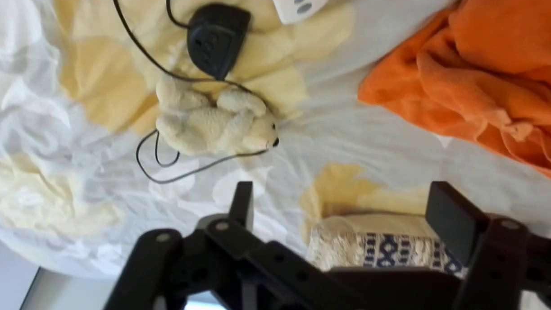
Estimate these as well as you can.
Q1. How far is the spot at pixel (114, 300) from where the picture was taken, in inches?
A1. Estimated at 3.2 inches.

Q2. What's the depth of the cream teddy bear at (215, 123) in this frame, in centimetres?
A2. Its depth is about 49.0 centimetres.

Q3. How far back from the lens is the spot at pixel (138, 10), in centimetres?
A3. Its depth is about 41.6 centimetres.

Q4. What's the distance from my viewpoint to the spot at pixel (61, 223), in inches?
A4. Roughly 35.6 inches.

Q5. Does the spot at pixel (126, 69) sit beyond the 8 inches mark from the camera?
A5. yes

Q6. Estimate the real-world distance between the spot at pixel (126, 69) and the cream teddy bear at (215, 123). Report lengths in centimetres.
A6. It's about 15.2 centimetres.

